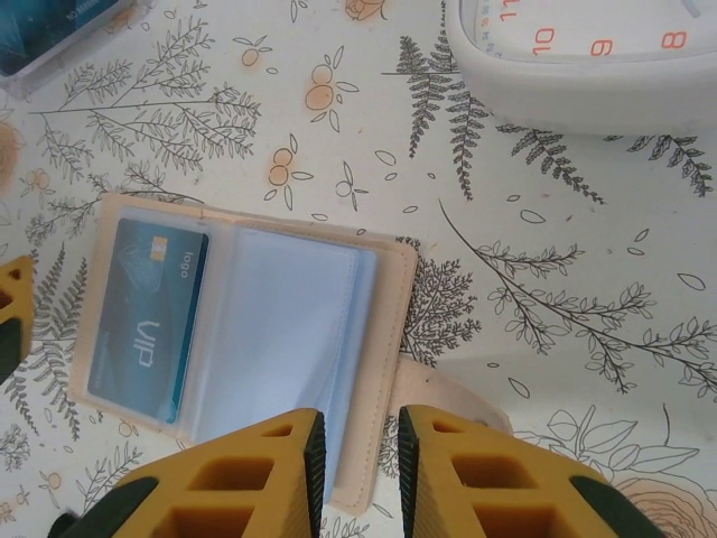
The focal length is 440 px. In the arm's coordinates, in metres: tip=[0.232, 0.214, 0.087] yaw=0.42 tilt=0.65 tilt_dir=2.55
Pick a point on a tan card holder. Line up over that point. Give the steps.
Tan card holder: pixel (387, 336)
Where the gripper would land: (437, 376)
Offset right in the image ≈ -0.018 m
Offset up in the image ≈ 0.014 m
Image right, in the arm's axes = (cos(yaw), sin(yaw)) = (cos(0.42), sin(0.42)) = (0.913, 0.408)
Image up, in the arm's axes = (-sin(yaw), cos(yaw)) = (-0.408, 0.913)
Move = offset right × image right + offset up × image up = -0.018 × (0.913, 0.408) + 0.014 × (-0.408, 0.913) = (-0.022, 0.005) m
Target = tip + move = (0.232, 0.214) + (-0.022, 0.005) = (0.210, 0.219) m
Length of the move = √((-0.022)² + 0.005²) = 0.023 m
Lined up to begin with (within 0.02 m)? 0.023 ≥ 0.02, so no
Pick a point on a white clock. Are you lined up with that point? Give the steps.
White clock: pixel (584, 56)
Where the gripper would land: (437, 376)
Offset right in the image ≈ 0.050 m
Offset up in the image ≈ 0.095 m
Image right, in the arm's axes = (cos(yaw), sin(yaw)) = (cos(0.42), sin(0.42)) = (0.913, 0.408)
Image up, in the arm's axes = (-sin(yaw), cos(yaw)) = (-0.408, 0.913)
Move = offset right × image right + offset up × image up = 0.050 × (0.913, 0.408) + 0.095 × (-0.408, 0.913) = (0.007, 0.107) m
Target = tip + move = (0.232, 0.214) + (0.007, 0.107) = (0.239, 0.321) m
Length of the move = √(0.007² + 0.107²) = 0.107 m
Lined up (within 0.02 m)? 0.107 ≥ 0.02, so no
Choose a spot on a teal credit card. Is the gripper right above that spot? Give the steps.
Teal credit card: pixel (146, 319)
Where the gripper would land: (437, 376)
Offset right in the image ≈ -0.136 m
Offset up in the image ≈ 0.020 m
Image right, in the arm's axes = (cos(yaw), sin(yaw)) = (cos(0.42), sin(0.42)) = (0.913, 0.408)
Image up, in the arm's axes = (-sin(yaw), cos(yaw)) = (-0.408, 0.913)
Move = offset right × image right + offset up × image up = -0.136 × (0.913, 0.408) + 0.020 × (-0.408, 0.913) = (-0.132, -0.037) m
Target = tip + move = (0.232, 0.214) + (-0.132, -0.037) = (0.100, 0.177) m
Length of the move = √((-0.132)² + (-0.037)²) = 0.137 m
Lined up (within 0.02 m)? 0.137 ≥ 0.02, so no
